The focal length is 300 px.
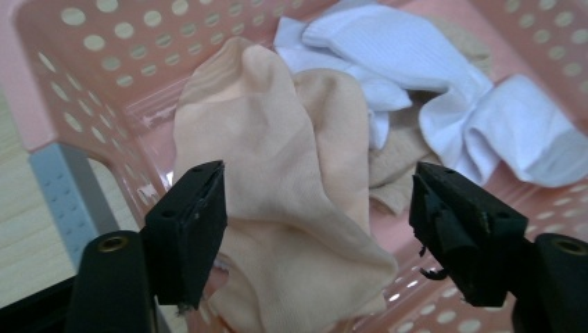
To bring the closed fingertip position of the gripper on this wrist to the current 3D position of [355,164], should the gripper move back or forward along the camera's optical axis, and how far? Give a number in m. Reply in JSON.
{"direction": "forward", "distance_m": 0.034}

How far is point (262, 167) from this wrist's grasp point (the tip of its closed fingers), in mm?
40

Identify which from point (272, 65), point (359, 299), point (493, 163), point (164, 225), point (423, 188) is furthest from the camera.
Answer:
point (493, 163)

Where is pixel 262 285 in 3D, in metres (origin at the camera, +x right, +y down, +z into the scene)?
(-0.015, 0.055, 0.140)

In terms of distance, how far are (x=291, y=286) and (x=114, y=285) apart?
95 mm

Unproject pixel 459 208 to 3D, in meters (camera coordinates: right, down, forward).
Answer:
(0.043, 0.011, 0.078)

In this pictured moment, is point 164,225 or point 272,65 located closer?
point 164,225

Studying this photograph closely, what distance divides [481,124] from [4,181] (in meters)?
0.284

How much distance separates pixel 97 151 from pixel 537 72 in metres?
0.283

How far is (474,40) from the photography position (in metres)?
0.216

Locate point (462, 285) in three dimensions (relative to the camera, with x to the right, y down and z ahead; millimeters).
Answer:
(42, 30, 75)

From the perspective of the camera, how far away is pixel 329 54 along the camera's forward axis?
0.619ft

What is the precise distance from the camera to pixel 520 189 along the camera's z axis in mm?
195

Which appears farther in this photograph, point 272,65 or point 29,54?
point 272,65

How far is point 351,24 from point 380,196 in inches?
4.44

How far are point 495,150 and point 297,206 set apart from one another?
0.419 feet

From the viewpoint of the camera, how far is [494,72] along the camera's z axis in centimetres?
22.0

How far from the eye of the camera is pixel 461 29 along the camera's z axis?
21.7 centimetres

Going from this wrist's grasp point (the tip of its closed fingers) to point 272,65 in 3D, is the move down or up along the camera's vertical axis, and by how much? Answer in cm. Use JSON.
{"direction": "up", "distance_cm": 6.1}

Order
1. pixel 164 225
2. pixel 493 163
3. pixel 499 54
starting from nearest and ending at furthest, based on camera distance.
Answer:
pixel 164 225, pixel 493 163, pixel 499 54

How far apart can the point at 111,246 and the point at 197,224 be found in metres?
0.019

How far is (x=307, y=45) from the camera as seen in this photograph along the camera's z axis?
0.196 metres

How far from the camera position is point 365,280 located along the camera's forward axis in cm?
13.6

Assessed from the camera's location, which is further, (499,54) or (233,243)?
(499,54)

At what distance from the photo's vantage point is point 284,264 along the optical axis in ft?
0.464

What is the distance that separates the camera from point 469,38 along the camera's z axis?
0.708ft

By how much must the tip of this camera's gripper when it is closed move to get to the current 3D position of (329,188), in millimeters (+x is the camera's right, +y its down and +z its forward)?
(7, 3, 29)
